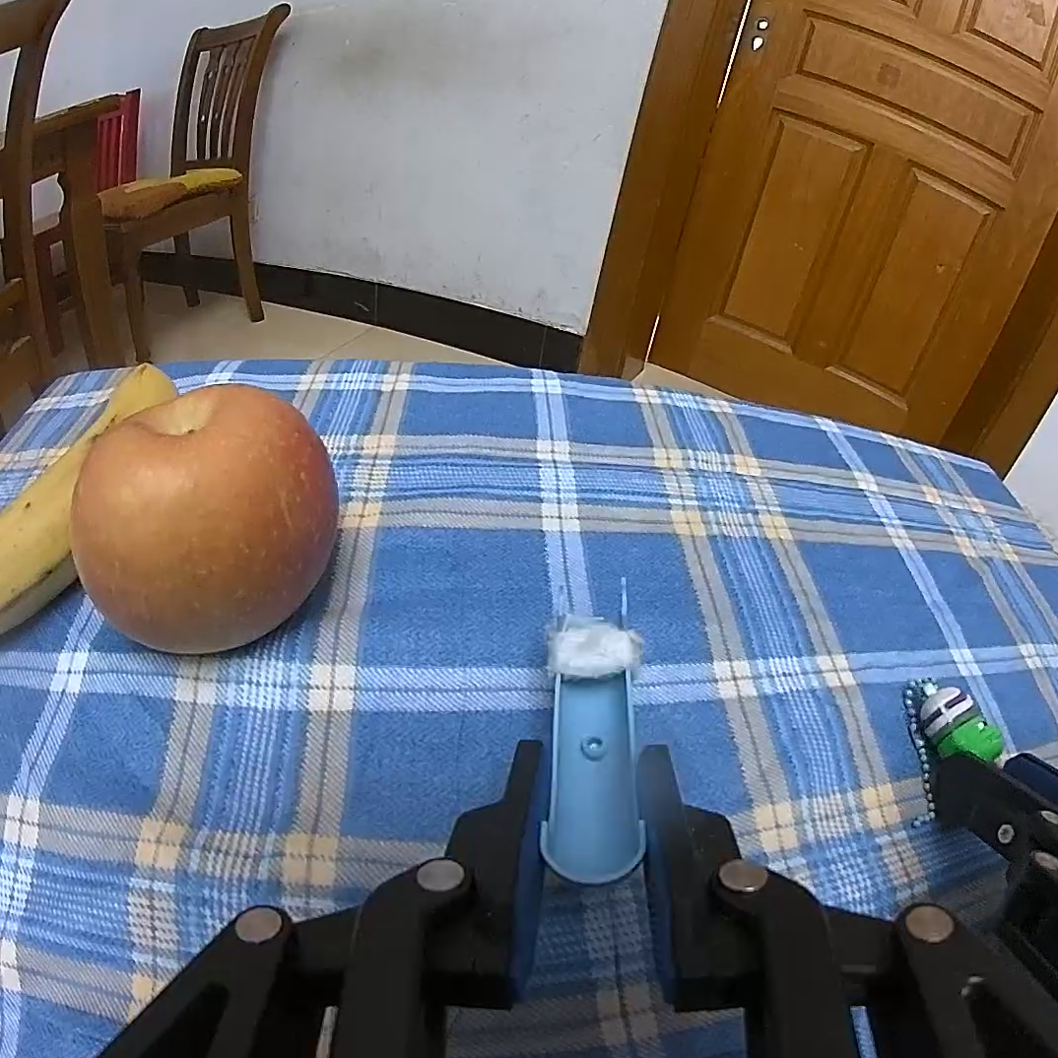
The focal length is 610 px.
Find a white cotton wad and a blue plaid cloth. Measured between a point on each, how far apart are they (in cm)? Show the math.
White cotton wad: at (583, 649), depth: about 13.3 cm
Blue plaid cloth: at (293, 787), depth: about 12.3 cm
Gap in the image plane: about 7.5 cm
Depth gap = 13.3 - 12.3 = 1.0 cm
Total distance = sqrt(gap in the image plane^2 + depth gap^2) = sqrt(7.5^2 + 1.0^2) = 7.6 cm
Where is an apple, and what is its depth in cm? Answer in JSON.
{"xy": [205, 506], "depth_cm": 10.6}
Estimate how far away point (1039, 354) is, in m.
0.885
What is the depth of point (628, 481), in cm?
22.2
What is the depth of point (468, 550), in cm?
18.4
